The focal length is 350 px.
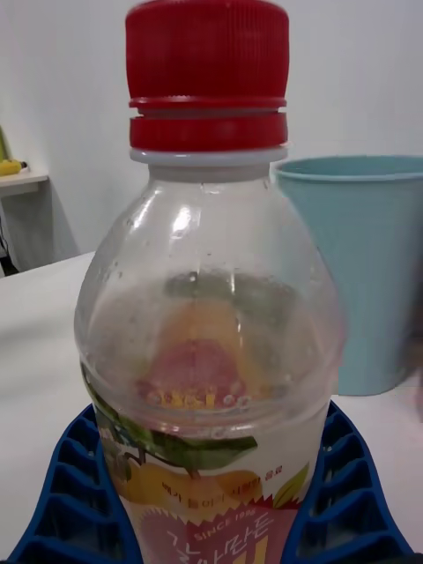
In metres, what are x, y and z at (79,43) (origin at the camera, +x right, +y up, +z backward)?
(-0.322, 0.607, -0.860)

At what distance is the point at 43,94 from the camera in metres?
1.166

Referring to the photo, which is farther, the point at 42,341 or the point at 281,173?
the point at 42,341

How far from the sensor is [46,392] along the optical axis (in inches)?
15.64

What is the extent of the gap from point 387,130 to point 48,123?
1.192 meters

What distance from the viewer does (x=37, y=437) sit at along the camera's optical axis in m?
0.338

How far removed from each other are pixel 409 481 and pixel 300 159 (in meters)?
0.325

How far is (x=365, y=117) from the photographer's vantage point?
1.327 feet

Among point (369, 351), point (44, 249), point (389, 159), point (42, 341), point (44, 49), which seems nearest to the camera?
point (369, 351)

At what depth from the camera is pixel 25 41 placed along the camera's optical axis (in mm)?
1135

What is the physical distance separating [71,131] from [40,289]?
0.657 meters

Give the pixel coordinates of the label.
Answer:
(198, 506)

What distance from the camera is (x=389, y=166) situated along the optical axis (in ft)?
1.225

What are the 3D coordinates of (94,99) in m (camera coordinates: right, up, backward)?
(-0.295, 0.484, -0.895)

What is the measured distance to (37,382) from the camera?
1.355 feet

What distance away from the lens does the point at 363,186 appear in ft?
0.867

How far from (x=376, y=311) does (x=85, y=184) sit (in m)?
1.057

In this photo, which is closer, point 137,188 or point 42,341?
point 42,341
